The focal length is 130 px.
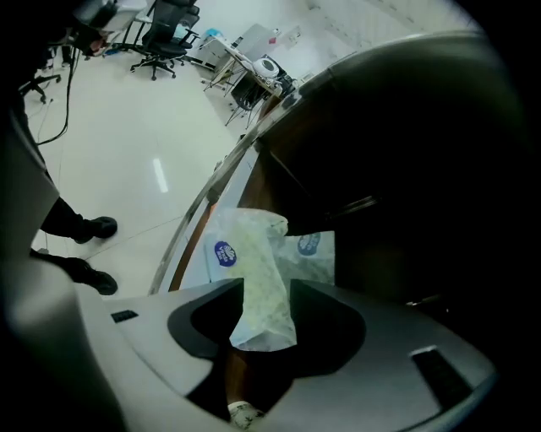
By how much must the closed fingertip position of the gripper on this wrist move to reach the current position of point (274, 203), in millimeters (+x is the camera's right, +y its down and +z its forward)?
(17, -77, 150)

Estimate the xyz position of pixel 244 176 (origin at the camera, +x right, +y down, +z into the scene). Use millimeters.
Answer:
(-43, -68, 218)

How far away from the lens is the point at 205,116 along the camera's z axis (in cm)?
131.6

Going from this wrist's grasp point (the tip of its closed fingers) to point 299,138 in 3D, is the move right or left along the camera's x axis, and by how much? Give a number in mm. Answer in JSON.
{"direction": "right", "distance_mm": 85}

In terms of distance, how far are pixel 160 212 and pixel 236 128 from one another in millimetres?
1570

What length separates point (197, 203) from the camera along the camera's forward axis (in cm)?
58.3

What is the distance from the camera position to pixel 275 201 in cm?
26.1

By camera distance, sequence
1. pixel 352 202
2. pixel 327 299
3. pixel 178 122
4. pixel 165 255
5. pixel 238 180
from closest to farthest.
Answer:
1. pixel 327 299
2. pixel 238 180
3. pixel 352 202
4. pixel 165 255
5. pixel 178 122

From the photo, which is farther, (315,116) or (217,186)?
(217,186)

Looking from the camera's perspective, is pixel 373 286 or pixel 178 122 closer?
pixel 373 286

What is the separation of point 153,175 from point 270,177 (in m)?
1.018

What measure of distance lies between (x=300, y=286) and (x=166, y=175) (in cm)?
117.1

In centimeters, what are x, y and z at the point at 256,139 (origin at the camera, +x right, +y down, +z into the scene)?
(-3.3, -19.6, 30.1)

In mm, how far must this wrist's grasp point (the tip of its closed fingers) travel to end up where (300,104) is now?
334

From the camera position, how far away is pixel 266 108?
30.0 centimetres

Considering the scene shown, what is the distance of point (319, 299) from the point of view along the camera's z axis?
62 mm

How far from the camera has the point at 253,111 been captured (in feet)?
6.754

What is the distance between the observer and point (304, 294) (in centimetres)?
7.4

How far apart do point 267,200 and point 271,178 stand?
7.0cm

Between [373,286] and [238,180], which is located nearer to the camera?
[238,180]

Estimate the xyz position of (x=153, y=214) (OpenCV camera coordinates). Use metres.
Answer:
(-0.774, -0.005, 0.685)

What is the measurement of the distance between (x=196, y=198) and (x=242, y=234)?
59.9 centimetres

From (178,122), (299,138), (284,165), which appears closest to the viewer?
(299,138)

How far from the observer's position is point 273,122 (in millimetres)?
273

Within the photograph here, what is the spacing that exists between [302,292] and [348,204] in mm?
473

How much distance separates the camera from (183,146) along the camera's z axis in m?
0.995

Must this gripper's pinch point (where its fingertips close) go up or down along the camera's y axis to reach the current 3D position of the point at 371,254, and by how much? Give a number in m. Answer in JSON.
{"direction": "down", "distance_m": 0.062}
